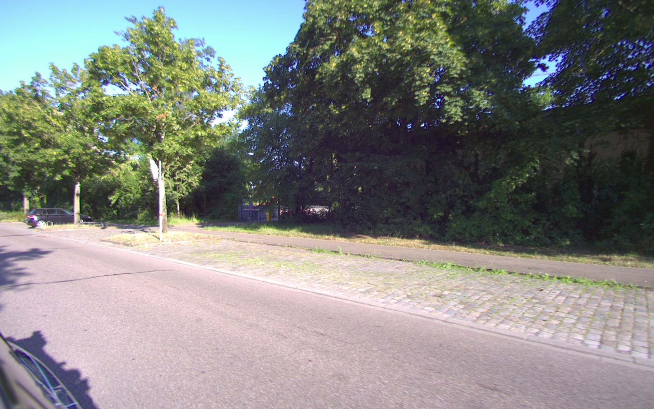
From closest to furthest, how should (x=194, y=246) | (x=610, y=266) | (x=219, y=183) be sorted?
(x=610, y=266)
(x=194, y=246)
(x=219, y=183)

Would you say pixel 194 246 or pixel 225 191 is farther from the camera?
pixel 225 191

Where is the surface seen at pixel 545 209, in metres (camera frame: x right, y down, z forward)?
(8.74, 0.19, 14.15)

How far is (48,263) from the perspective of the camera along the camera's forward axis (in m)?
9.65

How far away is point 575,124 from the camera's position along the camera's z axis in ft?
36.6

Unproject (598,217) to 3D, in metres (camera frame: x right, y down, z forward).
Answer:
(9.47, 0.46, 12.39)

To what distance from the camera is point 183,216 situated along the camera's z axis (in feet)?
98.9

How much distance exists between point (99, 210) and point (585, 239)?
137 feet

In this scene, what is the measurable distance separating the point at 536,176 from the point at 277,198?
44.9ft

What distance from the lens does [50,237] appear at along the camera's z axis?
64.8ft

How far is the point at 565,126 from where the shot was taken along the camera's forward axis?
11870 millimetres

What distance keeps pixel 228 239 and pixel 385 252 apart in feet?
25.9

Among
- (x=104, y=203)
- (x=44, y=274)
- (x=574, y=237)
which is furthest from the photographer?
(x=104, y=203)

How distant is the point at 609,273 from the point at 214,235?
16.3 m

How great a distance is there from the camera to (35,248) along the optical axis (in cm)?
1396

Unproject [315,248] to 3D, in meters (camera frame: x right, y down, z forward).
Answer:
(-0.43, 1.59, 12.98)

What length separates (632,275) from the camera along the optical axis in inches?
314

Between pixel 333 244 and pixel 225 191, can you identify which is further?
pixel 225 191

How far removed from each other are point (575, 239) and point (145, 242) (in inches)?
633

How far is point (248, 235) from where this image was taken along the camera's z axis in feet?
63.0

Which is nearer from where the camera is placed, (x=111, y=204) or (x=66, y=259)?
(x=66, y=259)

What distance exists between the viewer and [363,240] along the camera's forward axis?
14927mm

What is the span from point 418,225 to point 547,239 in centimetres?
461
